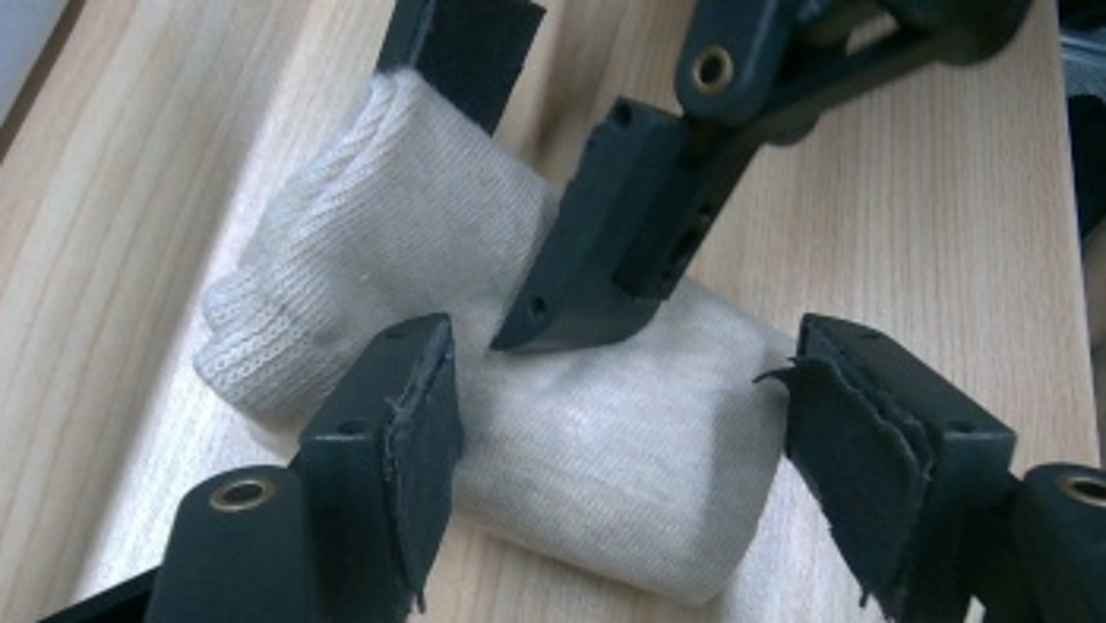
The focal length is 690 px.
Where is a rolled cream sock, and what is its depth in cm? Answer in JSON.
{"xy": [605, 453], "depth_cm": 10.0}
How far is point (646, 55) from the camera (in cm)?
15.4
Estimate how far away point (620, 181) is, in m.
0.09
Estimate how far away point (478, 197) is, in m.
0.10
